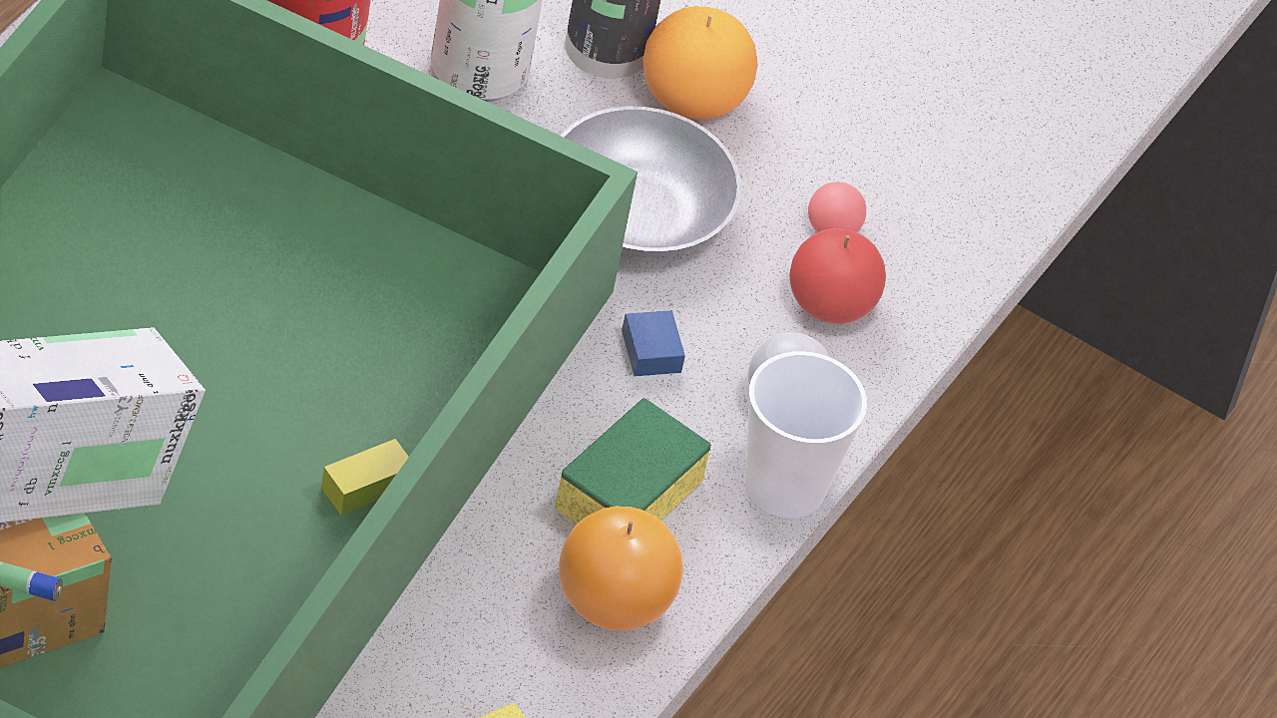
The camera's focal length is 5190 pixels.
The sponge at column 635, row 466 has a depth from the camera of 3.32m.
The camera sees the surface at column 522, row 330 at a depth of 3.28m.
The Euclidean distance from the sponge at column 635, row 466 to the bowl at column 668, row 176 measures 0.29m.
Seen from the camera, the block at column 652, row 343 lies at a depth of 3.42m.
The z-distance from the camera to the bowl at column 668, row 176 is 3.54m.
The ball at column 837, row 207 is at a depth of 3.50m.
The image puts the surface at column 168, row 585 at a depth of 3.25m.
